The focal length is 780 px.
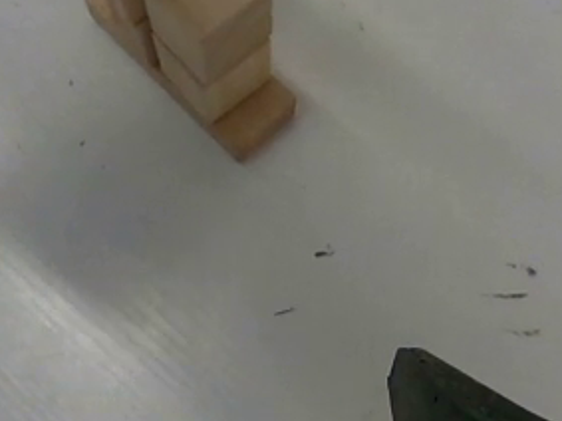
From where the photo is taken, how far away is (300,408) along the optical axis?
10.81 inches

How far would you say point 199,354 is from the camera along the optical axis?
10.99 inches

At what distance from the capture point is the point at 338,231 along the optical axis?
0.293 metres

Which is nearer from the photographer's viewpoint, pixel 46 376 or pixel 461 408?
pixel 461 408

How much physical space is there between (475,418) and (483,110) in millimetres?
217

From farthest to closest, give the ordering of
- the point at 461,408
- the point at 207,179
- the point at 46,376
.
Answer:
the point at 207,179 → the point at 46,376 → the point at 461,408

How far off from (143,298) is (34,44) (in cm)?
11.6

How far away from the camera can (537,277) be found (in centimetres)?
28.9

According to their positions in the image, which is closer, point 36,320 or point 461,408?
point 461,408

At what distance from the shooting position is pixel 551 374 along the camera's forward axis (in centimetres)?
27.9

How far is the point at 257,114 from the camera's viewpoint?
29.2 centimetres

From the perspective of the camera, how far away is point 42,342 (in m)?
0.280

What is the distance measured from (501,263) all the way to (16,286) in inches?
7.06

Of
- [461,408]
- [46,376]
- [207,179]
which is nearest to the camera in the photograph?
[461,408]

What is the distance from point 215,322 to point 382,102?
106 mm

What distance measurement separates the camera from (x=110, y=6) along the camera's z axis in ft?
0.972

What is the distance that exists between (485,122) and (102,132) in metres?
0.147

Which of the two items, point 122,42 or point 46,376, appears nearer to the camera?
point 46,376

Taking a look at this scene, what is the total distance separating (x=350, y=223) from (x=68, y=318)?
0.111 meters

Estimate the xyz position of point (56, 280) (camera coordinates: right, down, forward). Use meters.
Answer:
(-0.085, 0.027, 0.287)

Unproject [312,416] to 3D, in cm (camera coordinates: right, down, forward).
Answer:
(1.1, 7.3, 27.4)

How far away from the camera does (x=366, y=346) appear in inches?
11.07

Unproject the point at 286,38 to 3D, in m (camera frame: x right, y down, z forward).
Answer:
(0.002, -0.068, 0.316)
